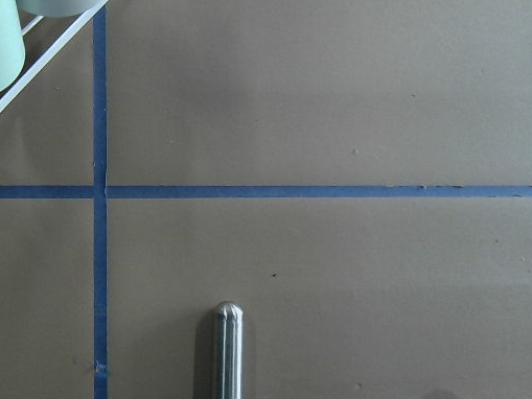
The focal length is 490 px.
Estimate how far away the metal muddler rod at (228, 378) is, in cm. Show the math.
True span ≈ 2.1 cm
Edges: (214, 378), (241, 378)
Span in pixels = 241 - 214 = 27 px
Depth = focal length * true span / span in pixels = 490 * 2.1 / 27 = 38.1 cm
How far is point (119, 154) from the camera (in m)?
0.37
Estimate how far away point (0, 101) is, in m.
0.36
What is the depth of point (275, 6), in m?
0.39
